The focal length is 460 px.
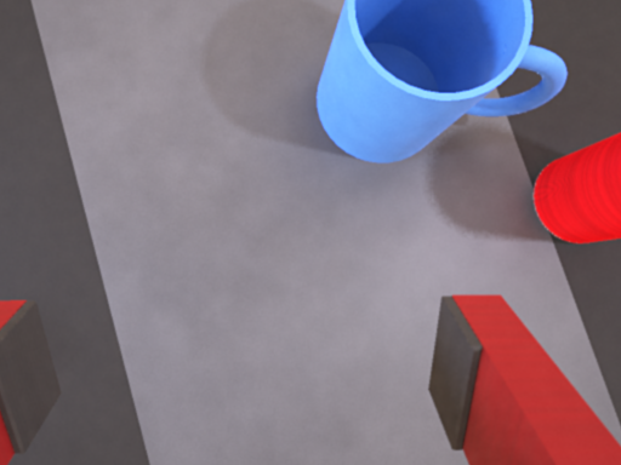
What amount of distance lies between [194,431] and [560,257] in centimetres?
23.7

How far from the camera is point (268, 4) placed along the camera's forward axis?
28.6 cm

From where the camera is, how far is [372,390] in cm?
26.6

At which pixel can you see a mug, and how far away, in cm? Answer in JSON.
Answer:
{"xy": [428, 42], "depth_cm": 27.2}

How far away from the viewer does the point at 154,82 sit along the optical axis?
272 millimetres

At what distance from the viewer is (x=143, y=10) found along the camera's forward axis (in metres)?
0.276

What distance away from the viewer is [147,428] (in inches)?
9.80

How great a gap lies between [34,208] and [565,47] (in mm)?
342

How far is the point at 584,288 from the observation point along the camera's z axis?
0.289 m

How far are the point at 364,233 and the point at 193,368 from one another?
0.125 metres

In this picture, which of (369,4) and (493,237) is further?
(493,237)

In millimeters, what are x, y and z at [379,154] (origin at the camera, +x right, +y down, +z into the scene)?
(39, -45, 266)

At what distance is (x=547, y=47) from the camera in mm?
306

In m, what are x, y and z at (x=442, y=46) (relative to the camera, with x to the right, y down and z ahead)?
(0.074, -0.105, 0.266)

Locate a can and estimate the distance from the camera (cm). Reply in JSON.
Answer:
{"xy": [609, 187], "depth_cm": 22.8}

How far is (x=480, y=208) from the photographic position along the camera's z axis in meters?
0.287

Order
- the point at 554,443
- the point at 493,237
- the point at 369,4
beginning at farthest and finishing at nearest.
the point at 493,237, the point at 369,4, the point at 554,443

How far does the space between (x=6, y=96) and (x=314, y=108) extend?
0.599 feet
